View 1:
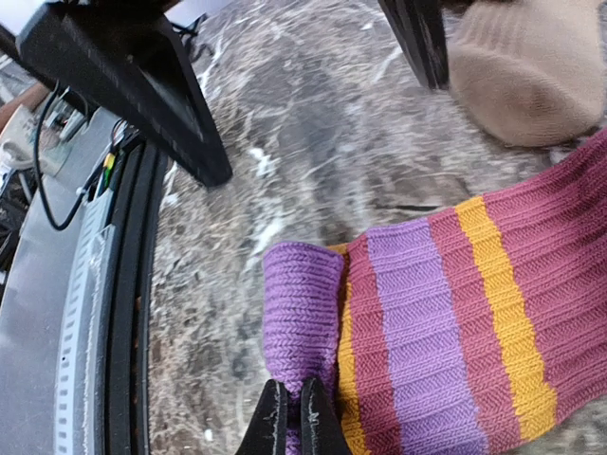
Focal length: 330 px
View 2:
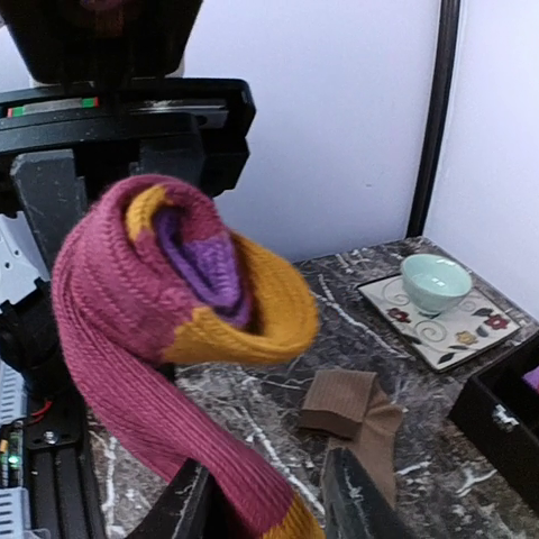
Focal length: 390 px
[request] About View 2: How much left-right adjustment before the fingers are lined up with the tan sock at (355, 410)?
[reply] The off-center distance of the tan sock at (355, 410) from the gripper centerline is 3.7 inches to the right.
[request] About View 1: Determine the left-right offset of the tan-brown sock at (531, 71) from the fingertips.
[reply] Lining my fingers up with the tan-brown sock at (531, 71) takes a sideways move of 3.3 inches to the right.
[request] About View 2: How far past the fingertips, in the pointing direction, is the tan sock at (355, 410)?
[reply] Only counting the approach direction, the tan sock at (355, 410) is forward of the fingertip plane by 9.6 inches.
